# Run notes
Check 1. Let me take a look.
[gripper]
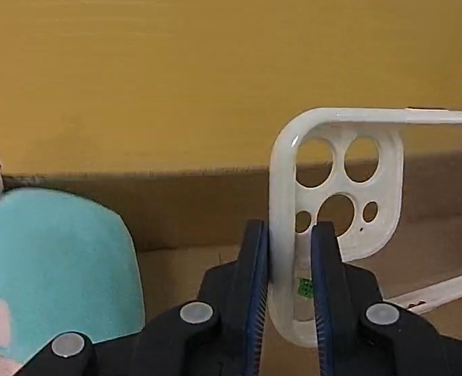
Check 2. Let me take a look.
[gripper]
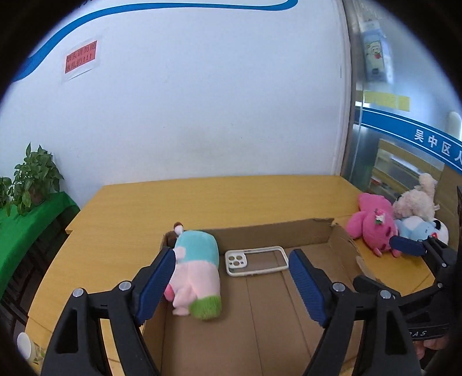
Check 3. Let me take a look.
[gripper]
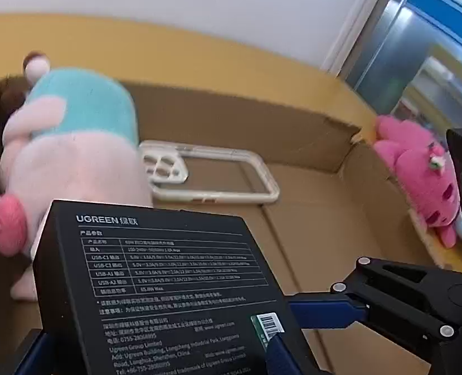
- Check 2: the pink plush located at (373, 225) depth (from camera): 15.2 inches
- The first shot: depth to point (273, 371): 10.0 inches
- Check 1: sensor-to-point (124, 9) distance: 16.6 inches
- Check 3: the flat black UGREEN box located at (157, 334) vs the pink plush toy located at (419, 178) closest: The flat black UGREEN box
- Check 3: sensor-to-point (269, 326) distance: 4.9 inches
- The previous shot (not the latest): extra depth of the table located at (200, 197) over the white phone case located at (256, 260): 11.4 inches
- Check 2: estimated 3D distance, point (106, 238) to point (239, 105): 28.3 inches
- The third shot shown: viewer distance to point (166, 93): 12.0 inches
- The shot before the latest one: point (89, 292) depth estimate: 11.0 inches
